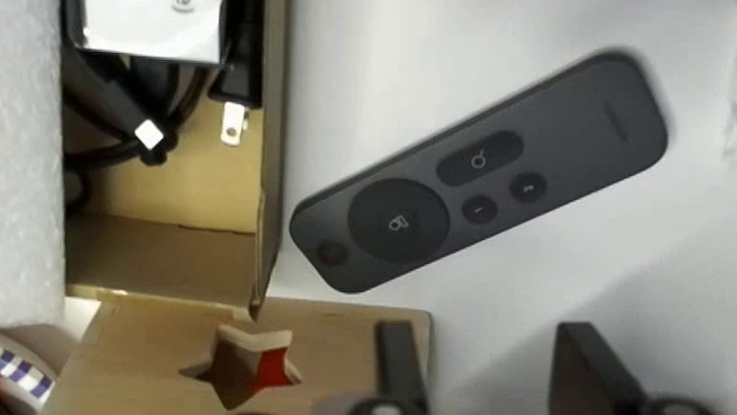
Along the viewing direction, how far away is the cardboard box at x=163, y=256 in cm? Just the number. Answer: 32.0
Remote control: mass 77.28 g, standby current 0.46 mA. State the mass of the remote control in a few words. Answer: 77.28 g
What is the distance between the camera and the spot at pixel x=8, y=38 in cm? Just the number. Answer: 24.2
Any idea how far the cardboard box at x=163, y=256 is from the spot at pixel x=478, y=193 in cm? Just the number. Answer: 12.3
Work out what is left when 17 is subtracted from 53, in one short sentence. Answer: Subtracting 17 from 53 leaves 36.
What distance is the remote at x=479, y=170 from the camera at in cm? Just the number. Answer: 30.6
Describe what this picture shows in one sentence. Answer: A dark grey remote control lies on a white surface beside an open cardboard box holding black cables and a wooden box with a star-shaped hole, with gripper fingers at the bottom edge.
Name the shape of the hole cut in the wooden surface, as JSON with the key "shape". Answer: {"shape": "star"}
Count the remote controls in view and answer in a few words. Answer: One remote control
